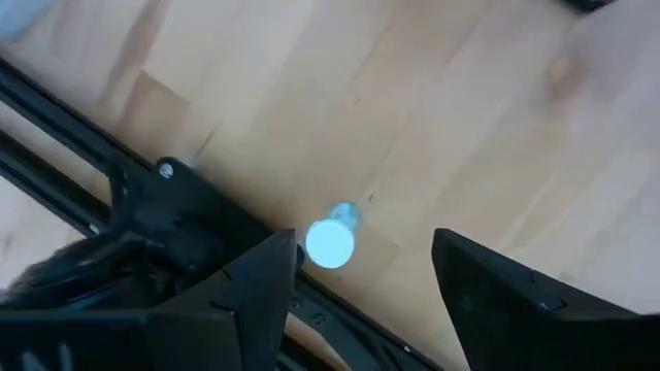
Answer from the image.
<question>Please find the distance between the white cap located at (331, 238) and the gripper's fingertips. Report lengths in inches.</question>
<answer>3.0 inches away.</answer>
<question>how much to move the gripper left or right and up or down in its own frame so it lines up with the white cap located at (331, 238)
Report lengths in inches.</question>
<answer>Move 0.4 inches left and 1.3 inches down.</answer>
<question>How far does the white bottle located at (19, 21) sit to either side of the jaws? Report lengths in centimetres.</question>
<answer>Close to 25.3 centimetres left.</answer>
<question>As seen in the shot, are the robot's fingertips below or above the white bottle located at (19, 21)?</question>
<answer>In the shot, the robot's fingertips are below the white bottle located at (19, 21).</answer>
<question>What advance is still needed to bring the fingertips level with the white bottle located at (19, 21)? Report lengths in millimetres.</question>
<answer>About 187 millimetres, forward only.</answer>
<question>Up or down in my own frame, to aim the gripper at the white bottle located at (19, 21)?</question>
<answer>The gripper should go up.</answer>
